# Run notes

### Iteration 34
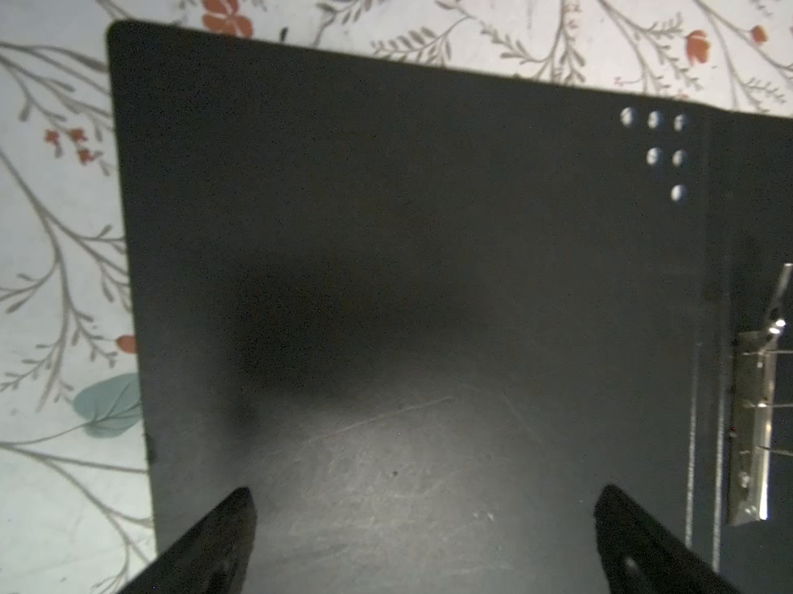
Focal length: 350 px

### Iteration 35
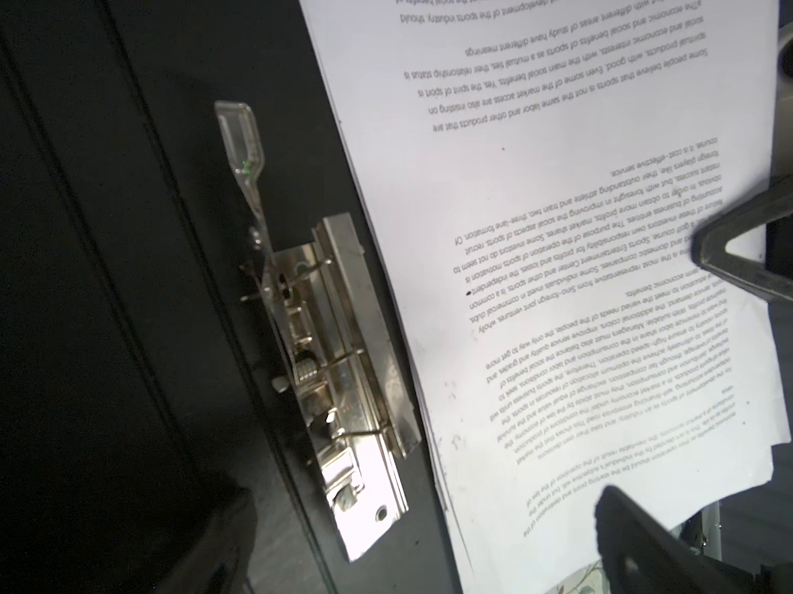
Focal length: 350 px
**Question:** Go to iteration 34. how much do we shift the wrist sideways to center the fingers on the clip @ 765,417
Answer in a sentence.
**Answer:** It comes to 18.4 cm right.

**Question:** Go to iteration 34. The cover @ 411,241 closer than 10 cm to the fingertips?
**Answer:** Yes

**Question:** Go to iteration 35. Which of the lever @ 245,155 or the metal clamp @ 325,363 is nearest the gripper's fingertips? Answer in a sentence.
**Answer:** Go with the metal clamp.

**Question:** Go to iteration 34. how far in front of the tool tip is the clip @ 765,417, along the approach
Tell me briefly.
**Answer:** 7.8 cm.

